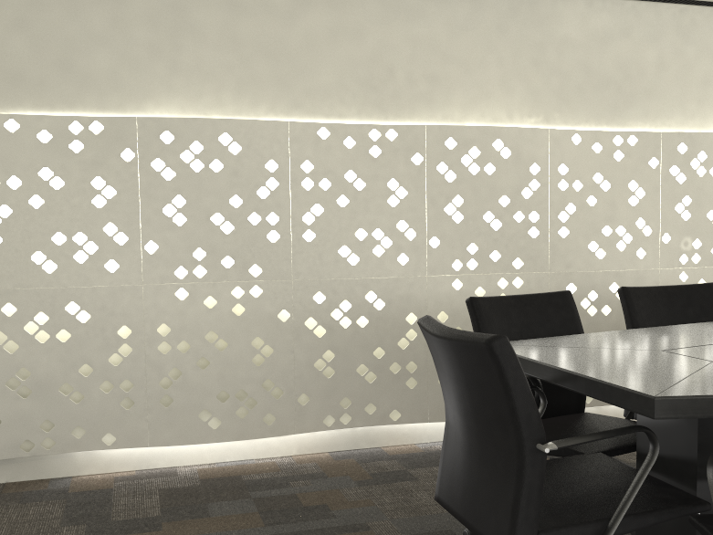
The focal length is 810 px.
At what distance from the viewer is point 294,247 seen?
3.37 meters

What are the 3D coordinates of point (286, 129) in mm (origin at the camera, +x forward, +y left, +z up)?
(3343, 286, 564)

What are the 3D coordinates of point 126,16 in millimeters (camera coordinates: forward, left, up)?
(3225, 895, 975)

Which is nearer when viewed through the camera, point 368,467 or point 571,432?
point 571,432

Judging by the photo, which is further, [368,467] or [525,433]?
[368,467]

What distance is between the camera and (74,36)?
3178 millimetres

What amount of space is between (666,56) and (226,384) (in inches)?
102

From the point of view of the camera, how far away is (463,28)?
3.60m

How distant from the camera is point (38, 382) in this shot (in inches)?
123

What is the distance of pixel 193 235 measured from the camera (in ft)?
10.7

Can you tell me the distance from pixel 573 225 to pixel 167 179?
5.95 feet

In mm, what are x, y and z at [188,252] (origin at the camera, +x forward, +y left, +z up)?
(3271, 672, 59)

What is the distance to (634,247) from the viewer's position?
3.79 m

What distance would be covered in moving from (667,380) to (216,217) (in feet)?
7.18

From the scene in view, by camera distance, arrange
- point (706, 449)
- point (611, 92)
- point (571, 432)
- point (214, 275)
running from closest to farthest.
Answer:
1. point (706, 449)
2. point (571, 432)
3. point (214, 275)
4. point (611, 92)

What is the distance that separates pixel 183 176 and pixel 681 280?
240cm

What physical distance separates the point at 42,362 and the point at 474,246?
1868 millimetres

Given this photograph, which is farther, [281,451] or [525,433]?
[281,451]

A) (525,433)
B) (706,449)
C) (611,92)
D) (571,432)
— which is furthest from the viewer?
(611,92)

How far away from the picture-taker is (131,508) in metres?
2.84

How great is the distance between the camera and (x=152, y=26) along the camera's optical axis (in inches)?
128

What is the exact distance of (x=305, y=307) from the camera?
11.1 ft

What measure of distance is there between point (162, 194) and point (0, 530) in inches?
52.8
